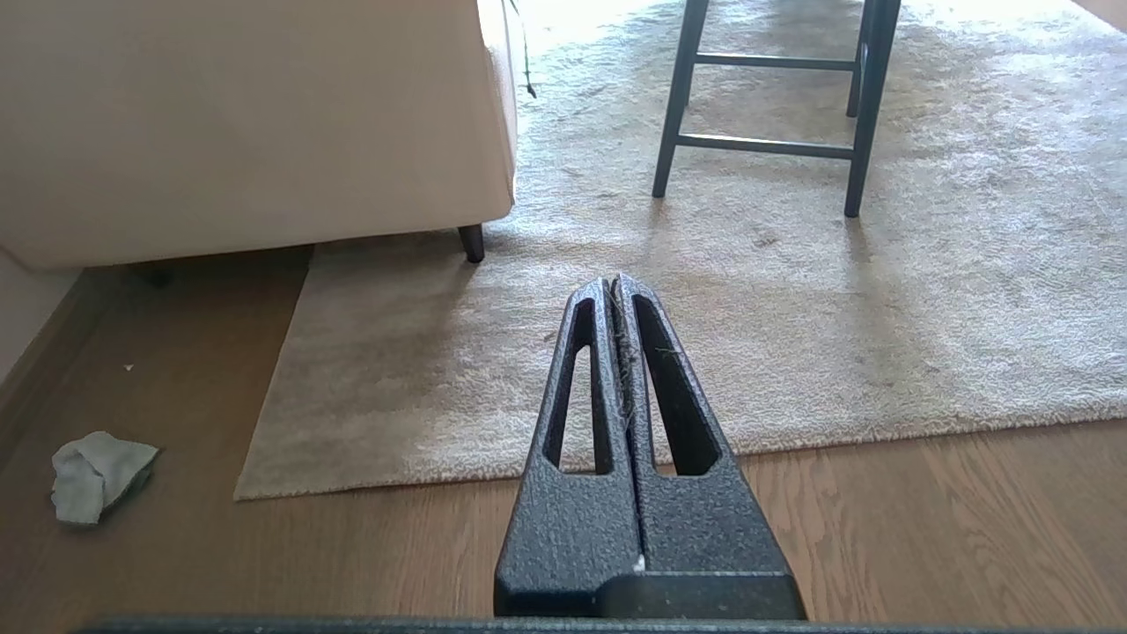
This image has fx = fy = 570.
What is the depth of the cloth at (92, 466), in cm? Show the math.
True size ~ 11.3 cm
Edges: (70, 442), (120, 498)
Size in the image = sqrt((120 - 70)**2 + (498 - 442)**2) = 75 px
Depth = focal length * true size / size in the image = 570 * 11.3 / 75 = 85.9 cm
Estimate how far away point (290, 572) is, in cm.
74.2
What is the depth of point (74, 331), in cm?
101.9
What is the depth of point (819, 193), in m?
1.115
